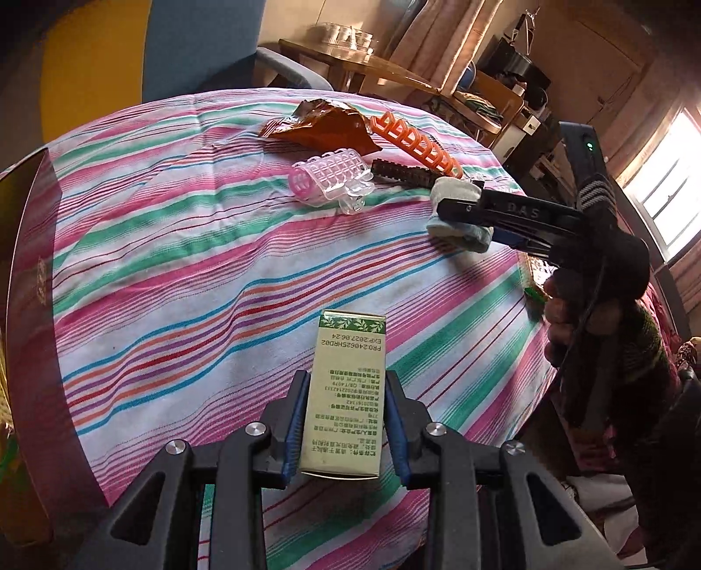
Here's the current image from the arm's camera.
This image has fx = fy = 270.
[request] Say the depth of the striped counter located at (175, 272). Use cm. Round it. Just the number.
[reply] 14
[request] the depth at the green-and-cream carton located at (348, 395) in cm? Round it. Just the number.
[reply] 10
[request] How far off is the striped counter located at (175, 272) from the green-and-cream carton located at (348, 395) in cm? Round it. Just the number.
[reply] 12
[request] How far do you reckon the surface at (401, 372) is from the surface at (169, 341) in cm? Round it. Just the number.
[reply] 13
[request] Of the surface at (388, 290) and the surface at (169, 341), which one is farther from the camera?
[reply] surface at (388, 290)
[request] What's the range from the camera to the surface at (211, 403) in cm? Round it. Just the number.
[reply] 11
